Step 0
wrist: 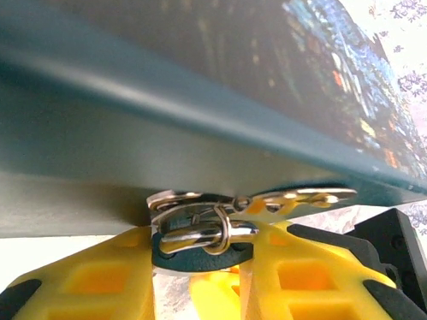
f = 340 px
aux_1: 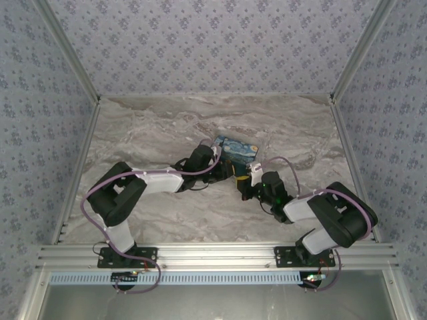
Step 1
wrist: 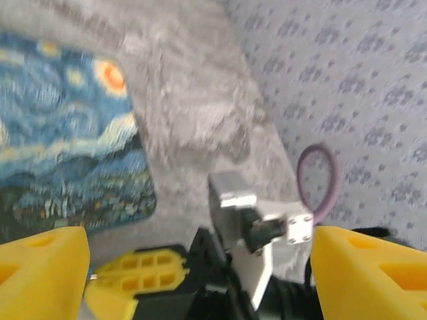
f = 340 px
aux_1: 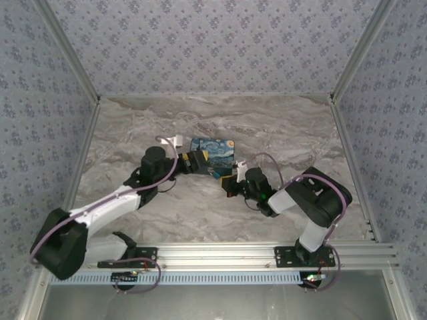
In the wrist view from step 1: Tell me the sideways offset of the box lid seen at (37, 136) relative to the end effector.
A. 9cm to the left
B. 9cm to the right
A.
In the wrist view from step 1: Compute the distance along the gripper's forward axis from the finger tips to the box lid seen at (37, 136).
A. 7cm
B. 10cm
B.
